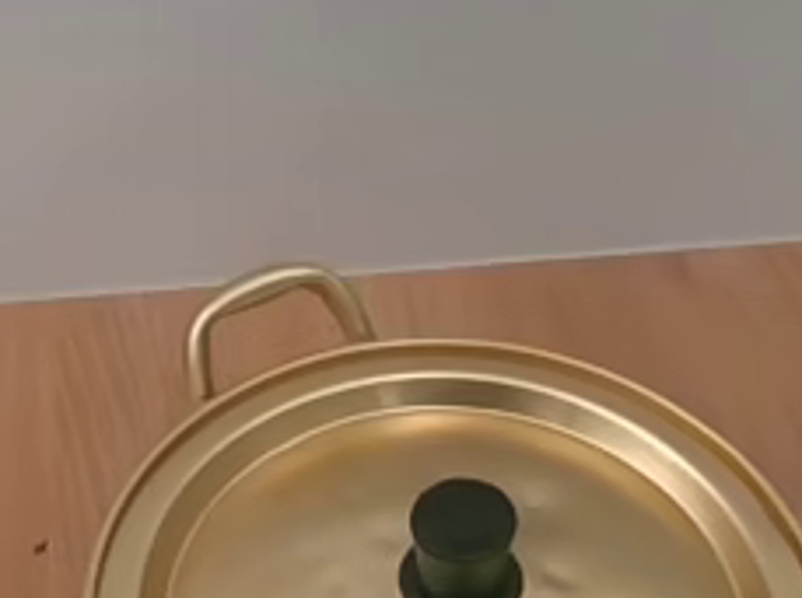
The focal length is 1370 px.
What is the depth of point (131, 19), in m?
0.424
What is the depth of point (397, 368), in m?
0.366
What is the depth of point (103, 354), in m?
0.480
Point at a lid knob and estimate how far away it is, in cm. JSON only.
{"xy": [457, 575], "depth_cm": 29.4}
